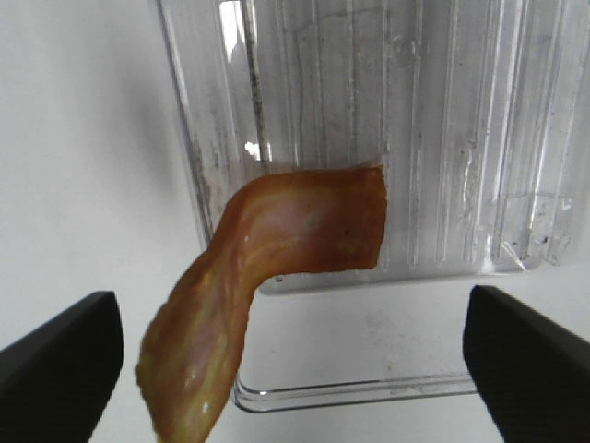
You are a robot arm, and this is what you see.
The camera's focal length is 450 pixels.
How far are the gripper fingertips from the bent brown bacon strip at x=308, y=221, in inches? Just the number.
2.1

